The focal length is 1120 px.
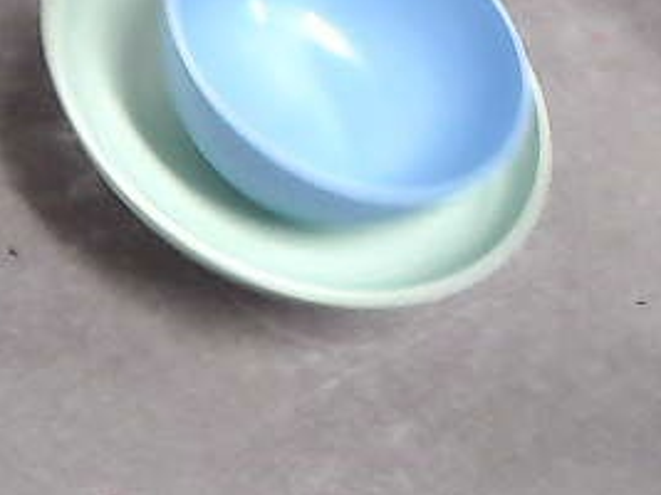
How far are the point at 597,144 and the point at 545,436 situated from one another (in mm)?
197

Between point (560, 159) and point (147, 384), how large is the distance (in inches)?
10.55

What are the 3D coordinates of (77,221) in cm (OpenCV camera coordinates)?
(-10.1, -1.0, 44.4)

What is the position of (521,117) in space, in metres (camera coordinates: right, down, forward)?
(0.074, -0.050, 0.451)

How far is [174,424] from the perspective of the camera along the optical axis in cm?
40.0

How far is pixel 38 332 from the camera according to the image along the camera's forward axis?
40.5 centimetres

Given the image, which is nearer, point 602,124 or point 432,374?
point 432,374

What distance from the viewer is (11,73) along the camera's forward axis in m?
0.487

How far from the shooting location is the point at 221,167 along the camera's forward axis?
42.1cm

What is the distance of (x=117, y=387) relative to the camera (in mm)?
402

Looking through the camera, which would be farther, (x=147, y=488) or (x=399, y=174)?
(x=399, y=174)

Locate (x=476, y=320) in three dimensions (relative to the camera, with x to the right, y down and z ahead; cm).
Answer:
(6.2, 3.2, 48.6)

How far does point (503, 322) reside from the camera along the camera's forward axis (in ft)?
1.611

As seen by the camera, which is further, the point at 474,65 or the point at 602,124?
the point at 602,124

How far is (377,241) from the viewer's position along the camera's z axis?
44.7 cm

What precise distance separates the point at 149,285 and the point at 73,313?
0.034 meters

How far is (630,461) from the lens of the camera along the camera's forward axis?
46.6cm

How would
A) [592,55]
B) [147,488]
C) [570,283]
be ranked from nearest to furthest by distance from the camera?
[147,488]
[570,283]
[592,55]

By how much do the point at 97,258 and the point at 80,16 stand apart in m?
0.094

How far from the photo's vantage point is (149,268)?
0.441 metres

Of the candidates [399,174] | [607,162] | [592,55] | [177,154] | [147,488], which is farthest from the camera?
[592,55]

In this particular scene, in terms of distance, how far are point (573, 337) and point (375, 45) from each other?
6.06 inches

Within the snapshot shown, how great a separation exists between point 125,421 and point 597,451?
7.71 inches
